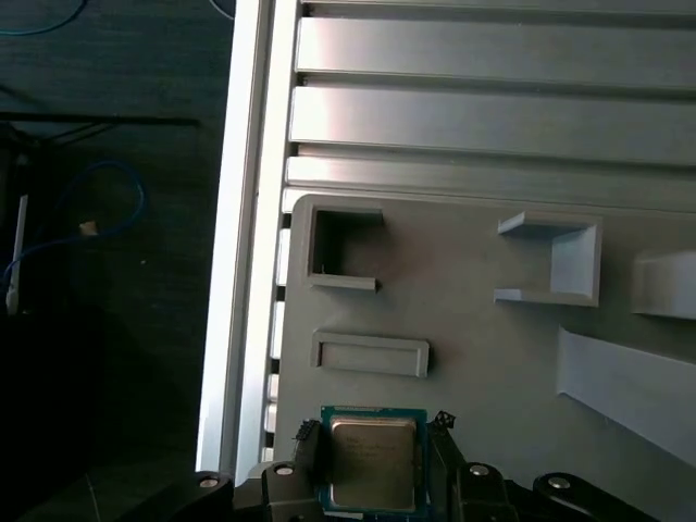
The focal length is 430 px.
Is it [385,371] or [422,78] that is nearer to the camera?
[385,371]

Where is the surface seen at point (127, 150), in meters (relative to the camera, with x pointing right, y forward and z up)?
(-0.585, 1.145, 0.312)

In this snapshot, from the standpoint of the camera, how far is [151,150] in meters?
1.138

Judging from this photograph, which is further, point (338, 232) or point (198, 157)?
point (198, 157)

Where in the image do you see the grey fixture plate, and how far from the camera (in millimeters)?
(489, 360), 220 millimeters

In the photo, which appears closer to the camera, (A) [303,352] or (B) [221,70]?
(A) [303,352]

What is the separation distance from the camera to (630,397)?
6.20 inches

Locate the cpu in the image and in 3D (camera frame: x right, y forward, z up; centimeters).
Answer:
(372, 462), at (0.9, 14.8, -6.8)

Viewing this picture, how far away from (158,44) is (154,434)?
103.7 centimetres

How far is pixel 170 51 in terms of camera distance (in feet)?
3.751

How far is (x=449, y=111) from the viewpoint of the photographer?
0.232 m

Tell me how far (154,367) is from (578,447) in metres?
1.103

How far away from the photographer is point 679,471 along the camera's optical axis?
0.694ft

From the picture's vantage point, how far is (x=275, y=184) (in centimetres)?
24.0

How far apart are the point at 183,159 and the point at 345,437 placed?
3.680 feet

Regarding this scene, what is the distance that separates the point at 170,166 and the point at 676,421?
3.903 ft

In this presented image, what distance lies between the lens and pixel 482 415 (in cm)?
21.9

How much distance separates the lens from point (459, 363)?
221 millimetres

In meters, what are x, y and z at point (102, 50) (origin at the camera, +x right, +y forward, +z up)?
(-0.666, 1.164, 0.592)
